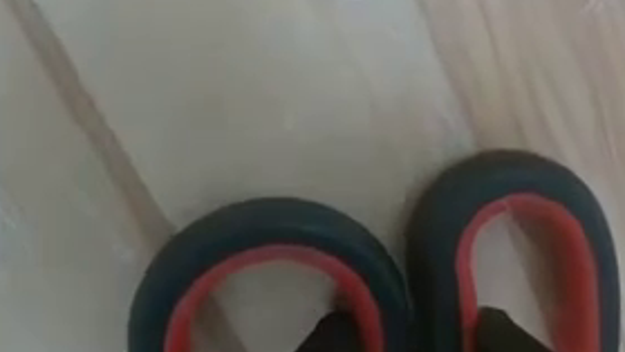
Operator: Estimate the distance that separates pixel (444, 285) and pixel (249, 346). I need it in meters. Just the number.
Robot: 0.026
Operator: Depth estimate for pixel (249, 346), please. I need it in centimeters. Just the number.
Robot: 9.4
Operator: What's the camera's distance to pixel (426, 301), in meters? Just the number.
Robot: 0.093
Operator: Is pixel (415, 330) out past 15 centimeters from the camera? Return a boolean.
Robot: False
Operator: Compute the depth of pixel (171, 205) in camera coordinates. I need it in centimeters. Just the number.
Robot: 8.5
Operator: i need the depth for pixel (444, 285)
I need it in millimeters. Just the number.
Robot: 92
